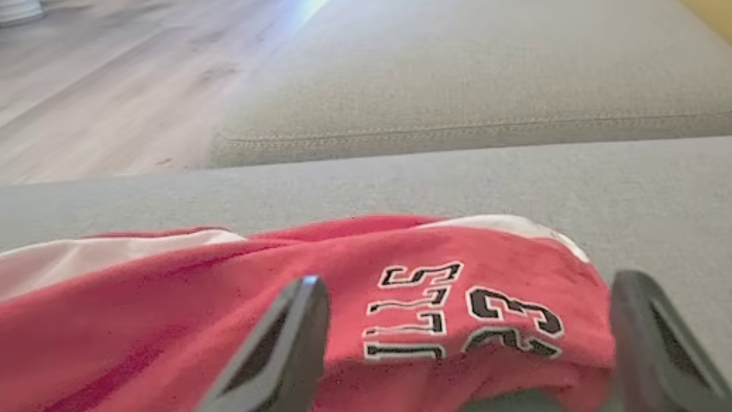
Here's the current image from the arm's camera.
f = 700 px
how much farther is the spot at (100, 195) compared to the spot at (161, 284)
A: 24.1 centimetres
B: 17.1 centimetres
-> A
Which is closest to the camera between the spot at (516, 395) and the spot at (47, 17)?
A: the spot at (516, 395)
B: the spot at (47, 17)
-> A
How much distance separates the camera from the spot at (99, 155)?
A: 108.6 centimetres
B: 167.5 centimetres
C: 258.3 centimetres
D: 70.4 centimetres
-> B
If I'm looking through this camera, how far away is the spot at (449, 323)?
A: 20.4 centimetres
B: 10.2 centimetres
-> A
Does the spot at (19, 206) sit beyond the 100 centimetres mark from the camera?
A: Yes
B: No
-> B
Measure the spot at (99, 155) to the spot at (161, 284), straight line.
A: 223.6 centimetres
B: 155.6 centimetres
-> B
